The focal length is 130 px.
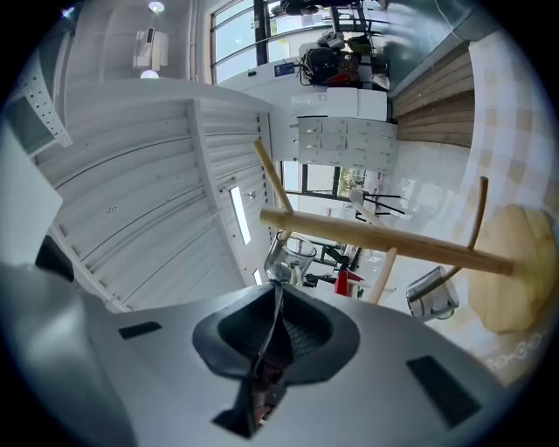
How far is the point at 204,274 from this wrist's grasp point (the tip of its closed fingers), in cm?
261.5

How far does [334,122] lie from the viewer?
1.908 metres

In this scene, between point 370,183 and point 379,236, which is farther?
point 370,183

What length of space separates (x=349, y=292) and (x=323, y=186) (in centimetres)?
270.1

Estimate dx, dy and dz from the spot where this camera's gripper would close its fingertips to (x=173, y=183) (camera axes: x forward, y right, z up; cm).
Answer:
(132.7, -136.9, 54.3)

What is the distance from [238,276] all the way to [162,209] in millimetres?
2313

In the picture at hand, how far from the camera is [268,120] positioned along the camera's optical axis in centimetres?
269.5

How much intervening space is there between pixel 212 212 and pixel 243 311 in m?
2.203

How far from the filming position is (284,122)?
8.613 feet

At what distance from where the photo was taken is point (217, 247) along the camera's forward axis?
236.7cm

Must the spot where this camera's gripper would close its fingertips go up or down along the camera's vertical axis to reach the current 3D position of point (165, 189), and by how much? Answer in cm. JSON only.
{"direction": "up", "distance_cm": 44.8}

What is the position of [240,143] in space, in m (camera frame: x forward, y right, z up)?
(2.401, -0.760, 1.572)

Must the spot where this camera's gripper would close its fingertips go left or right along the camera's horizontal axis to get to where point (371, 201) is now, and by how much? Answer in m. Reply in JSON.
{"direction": "right", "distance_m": 1.344}

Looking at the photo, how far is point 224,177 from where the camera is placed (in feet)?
7.318

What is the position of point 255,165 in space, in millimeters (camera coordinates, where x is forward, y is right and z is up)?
(3005, -544, 1336)

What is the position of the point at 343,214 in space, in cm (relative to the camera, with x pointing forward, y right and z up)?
(280.2, 148.3, 15.1)

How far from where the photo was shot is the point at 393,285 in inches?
55.21

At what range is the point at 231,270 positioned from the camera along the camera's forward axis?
283.1cm

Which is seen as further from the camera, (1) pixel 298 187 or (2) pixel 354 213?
(1) pixel 298 187

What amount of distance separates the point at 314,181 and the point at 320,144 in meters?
1.224

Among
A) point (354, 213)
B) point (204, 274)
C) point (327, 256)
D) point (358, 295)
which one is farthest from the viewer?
point (327, 256)

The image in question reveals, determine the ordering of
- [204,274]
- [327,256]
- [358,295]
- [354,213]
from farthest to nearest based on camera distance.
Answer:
[327,256]
[354,213]
[204,274]
[358,295]

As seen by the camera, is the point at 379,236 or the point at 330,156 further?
the point at 330,156

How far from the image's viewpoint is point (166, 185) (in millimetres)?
1352

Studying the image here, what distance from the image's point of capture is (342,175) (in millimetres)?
2954

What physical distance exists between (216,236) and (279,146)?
252.0 cm

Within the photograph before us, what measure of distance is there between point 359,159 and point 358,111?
33.11 inches
